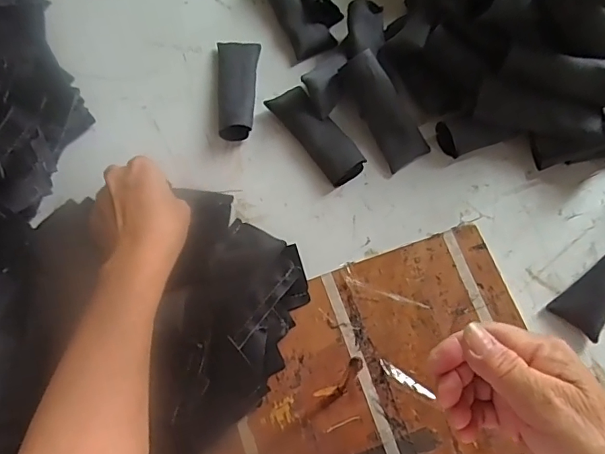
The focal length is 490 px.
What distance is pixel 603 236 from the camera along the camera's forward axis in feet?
1.38

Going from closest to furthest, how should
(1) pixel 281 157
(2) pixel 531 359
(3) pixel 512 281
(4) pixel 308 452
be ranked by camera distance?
(2) pixel 531 359, (4) pixel 308 452, (3) pixel 512 281, (1) pixel 281 157

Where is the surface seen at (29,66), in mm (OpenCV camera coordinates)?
(-261, -153, 464)

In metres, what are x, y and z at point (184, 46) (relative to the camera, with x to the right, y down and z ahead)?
(-0.120, -0.184, 0.498)

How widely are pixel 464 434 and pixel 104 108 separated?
414mm

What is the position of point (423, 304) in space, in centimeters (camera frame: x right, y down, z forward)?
(9.8, 6.3, 39.3)

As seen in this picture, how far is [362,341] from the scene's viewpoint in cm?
38.5

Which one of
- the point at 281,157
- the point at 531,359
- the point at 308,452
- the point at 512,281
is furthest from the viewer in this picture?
the point at 281,157

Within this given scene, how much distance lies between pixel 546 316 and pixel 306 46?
0.33 meters

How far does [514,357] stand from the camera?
257mm

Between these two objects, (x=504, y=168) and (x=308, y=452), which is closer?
(x=308, y=452)

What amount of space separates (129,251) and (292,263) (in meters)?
0.13

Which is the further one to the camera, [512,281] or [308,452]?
[512,281]

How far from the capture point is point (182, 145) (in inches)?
18.04

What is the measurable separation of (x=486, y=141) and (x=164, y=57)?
1.064 feet

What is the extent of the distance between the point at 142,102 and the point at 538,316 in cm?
40.9

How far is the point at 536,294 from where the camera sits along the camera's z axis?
1.333 feet

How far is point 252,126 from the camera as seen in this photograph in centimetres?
45.9

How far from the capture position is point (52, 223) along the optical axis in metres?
0.43

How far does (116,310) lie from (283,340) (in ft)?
0.46

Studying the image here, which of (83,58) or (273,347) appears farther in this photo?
(83,58)

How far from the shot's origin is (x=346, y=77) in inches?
17.15

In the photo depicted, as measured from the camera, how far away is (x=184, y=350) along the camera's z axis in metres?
0.36
